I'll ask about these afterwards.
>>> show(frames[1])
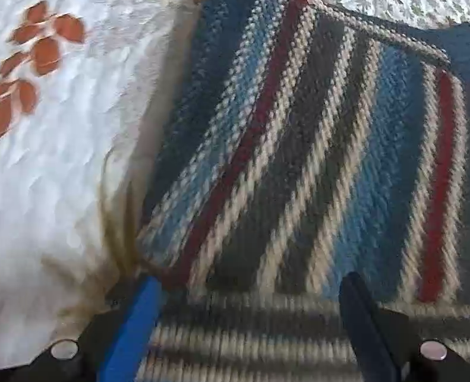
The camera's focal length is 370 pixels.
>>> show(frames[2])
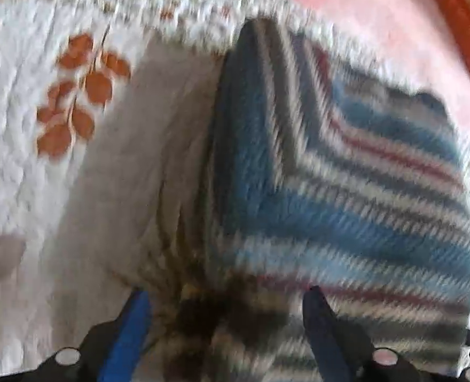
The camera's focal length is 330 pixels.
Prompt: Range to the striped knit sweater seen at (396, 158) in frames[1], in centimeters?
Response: Roughly 19.2 cm from the viewpoint.

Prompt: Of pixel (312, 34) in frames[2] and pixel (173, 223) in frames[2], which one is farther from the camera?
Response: Pixel (312, 34) in frames[2] is further away.

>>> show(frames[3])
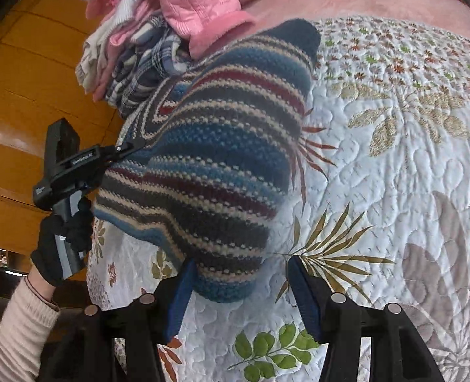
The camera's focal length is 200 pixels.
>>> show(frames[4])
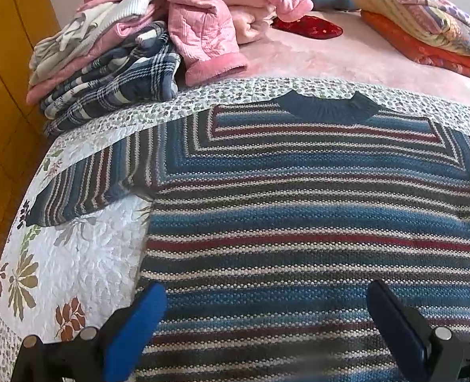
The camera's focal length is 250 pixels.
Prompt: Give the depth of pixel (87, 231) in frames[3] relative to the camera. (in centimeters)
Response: Its depth is about 25.0 cm.

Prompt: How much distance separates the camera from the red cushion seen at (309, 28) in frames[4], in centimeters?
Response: That's 68.4 cm.

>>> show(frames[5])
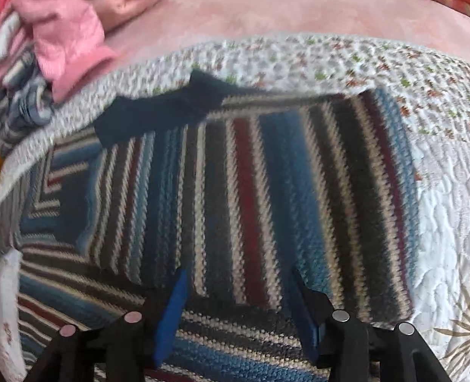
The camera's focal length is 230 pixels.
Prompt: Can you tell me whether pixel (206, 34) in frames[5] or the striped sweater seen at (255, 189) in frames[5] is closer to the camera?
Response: The striped sweater seen at (255, 189) in frames[5] is closer.

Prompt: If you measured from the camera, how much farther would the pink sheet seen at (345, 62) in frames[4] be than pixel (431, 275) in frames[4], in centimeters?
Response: Roughly 34.6 cm farther from the camera.

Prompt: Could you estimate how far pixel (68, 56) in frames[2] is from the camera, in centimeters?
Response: Approximately 19.5 cm.

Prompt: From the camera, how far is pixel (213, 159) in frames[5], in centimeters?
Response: I'd say 19.2 cm.

